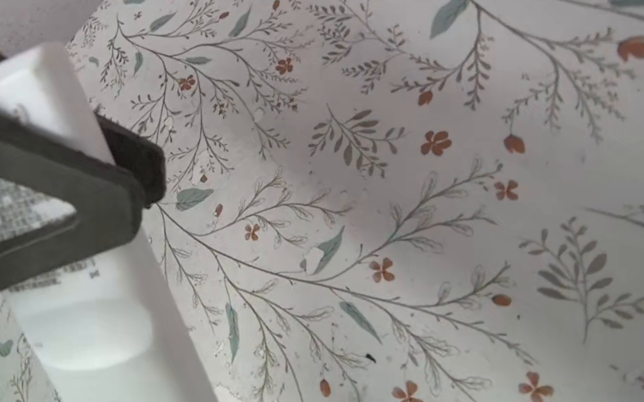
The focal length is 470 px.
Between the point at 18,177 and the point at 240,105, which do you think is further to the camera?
the point at 240,105

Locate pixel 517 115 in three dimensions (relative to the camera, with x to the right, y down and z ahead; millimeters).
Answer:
(104, -46, 299)

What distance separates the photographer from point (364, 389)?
0.862ft

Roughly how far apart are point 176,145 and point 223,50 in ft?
0.29

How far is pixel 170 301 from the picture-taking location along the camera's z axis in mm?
135

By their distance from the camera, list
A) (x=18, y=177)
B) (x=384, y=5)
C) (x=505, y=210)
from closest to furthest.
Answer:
(x=18, y=177) → (x=505, y=210) → (x=384, y=5)

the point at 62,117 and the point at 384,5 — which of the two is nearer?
the point at 62,117

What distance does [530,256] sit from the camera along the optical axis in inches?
10.59

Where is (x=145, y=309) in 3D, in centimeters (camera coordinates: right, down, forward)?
(-5.0, 2.9, 12.5)

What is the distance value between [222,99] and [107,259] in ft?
0.89

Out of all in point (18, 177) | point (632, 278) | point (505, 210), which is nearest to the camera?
point (18, 177)

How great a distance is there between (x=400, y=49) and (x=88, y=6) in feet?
1.39

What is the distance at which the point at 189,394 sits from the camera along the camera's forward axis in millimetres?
140

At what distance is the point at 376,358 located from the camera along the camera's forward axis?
26.7cm

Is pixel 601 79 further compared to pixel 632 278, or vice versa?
pixel 601 79

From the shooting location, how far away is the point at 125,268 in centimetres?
11.9

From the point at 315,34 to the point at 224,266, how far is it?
7.07 inches

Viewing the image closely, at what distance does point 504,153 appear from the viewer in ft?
0.96

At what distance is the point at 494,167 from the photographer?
0.29m

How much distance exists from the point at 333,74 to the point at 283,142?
0.06 meters

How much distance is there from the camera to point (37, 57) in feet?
0.31

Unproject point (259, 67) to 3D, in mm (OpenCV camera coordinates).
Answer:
(-52, -100, 370)

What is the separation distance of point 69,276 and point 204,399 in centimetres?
5.8
